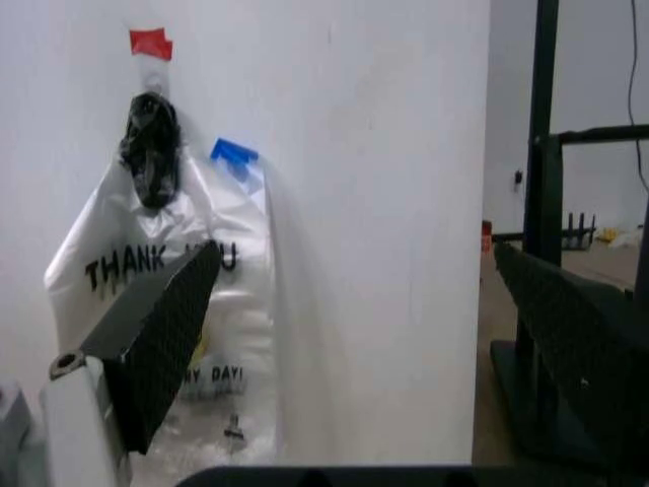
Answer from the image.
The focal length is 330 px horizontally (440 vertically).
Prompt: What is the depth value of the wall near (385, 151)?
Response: 51 centimeters

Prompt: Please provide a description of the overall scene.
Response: A white plastic bag printed with the words "THANK YOU" is fastened to a pale upright surface with red and blue tape, and a bunched piece of black plastic is near its top. Two dark, textured gripper fingers extend into the view from the left and right. A black frame stands on the right, with a floor and a pale wall visible beyond it.

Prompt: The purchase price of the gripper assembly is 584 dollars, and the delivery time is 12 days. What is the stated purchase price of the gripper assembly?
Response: The stated purchase price is 584 dollars.

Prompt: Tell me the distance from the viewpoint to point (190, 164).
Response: 47 centimeters

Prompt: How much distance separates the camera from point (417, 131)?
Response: 50 centimeters

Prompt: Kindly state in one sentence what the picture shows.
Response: The picture shows a gripper's dark fingers in front of a pale surface to which a printed white plastic bag is taped.

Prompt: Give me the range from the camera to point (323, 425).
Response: 57 centimeters

